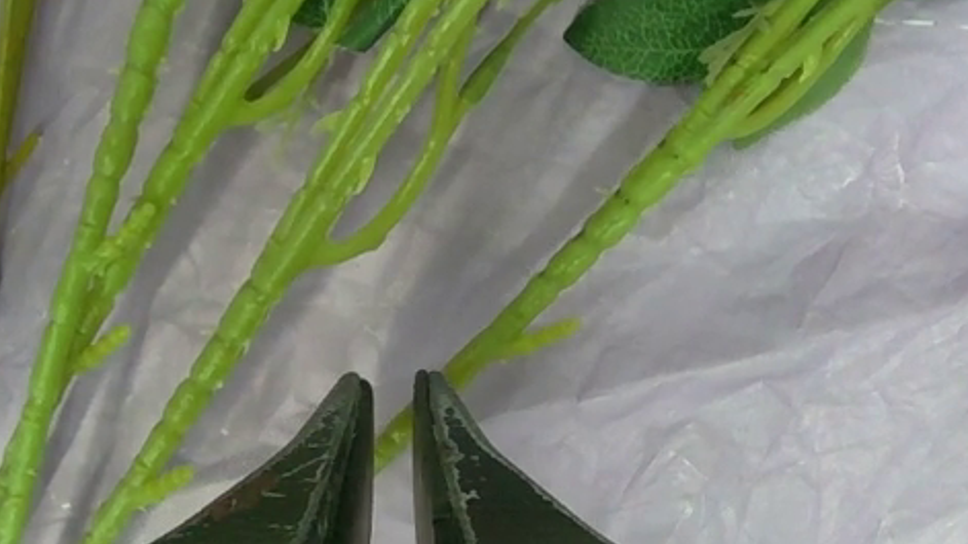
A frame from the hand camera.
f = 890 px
The paper at 925,354 doesn't move. Which direction in the frame, up or down, does the thin green leafy flower stem at 701,128 have to travel to reach it?
A) down
B) up
A)
After the gripper moves 0.08 metres in its pointing direction, are the fingertips short of the point level with the thin green leafy flower stem at 701,128?
A) No
B) Yes
A)
The paper at 925,354 right or left of gripper?
A) right
B) left
A)
So in this frame, is the thin green leafy flower stem at 701,128 off to the right or the left of the gripper?
A) left
B) right
B)
